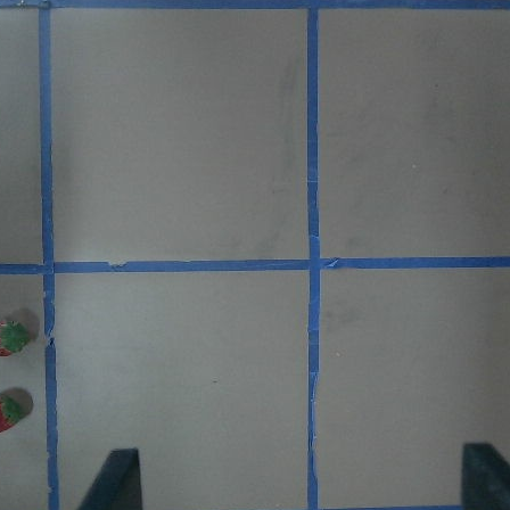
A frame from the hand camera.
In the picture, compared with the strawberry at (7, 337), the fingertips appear lower.
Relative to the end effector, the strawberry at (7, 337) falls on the left.
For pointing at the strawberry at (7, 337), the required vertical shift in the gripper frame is down.
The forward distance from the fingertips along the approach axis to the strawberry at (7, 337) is 0.302 m.
